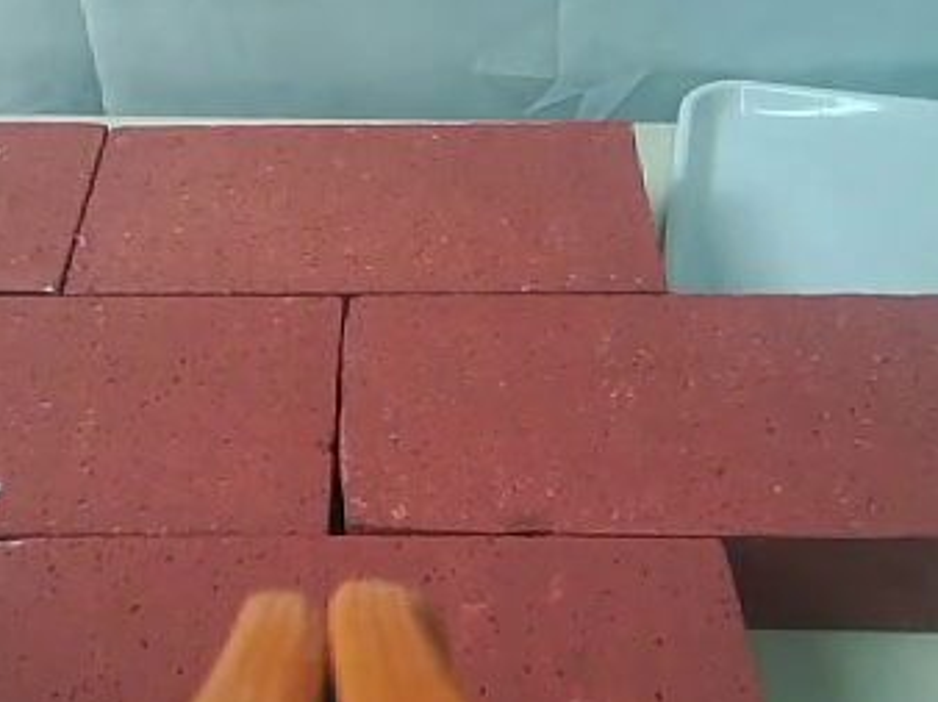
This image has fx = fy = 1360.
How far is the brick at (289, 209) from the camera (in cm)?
56.5
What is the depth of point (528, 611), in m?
0.418
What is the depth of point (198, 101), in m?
0.750
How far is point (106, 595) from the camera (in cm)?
42.9
